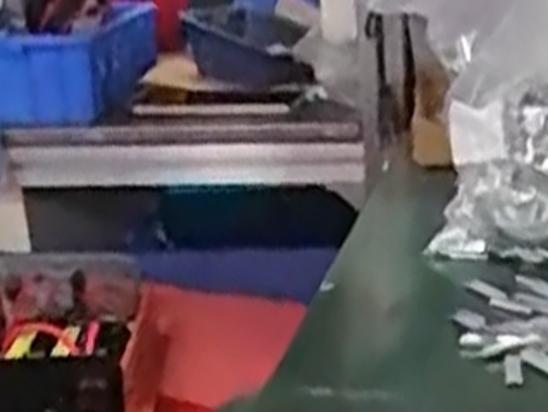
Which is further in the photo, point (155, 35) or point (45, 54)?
point (155, 35)

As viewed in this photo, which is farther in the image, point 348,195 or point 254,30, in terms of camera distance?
point 254,30

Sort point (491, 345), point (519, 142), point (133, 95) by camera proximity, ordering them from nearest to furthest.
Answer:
point (491, 345) → point (519, 142) → point (133, 95)

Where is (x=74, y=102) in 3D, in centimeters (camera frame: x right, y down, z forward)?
(-16.4, -8.5, 102.8)

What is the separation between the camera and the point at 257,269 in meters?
1.114

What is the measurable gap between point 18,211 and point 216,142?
19.0 centimetres

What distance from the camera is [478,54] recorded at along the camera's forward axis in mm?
761

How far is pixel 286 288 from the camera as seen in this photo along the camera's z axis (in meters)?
1.088

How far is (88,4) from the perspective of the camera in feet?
3.709

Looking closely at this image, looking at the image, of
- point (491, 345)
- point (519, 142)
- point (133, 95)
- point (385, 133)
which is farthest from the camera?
point (133, 95)

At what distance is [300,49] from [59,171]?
24.5 centimetres

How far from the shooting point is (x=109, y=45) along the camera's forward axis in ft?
3.672

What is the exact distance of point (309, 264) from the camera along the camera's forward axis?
109.7 cm

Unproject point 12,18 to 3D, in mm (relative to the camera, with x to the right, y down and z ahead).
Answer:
(-215, -155, 1038)

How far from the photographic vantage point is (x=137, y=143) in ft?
3.466

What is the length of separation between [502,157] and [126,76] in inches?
21.03

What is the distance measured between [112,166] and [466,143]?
51.3 centimetres

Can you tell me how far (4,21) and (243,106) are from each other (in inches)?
8.10

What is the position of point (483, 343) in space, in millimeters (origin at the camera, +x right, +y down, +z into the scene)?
(101, 66, 574)

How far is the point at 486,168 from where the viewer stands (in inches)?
24.78

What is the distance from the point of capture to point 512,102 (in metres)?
0.644

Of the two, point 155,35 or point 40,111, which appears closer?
point 40,111

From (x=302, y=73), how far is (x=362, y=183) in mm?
114
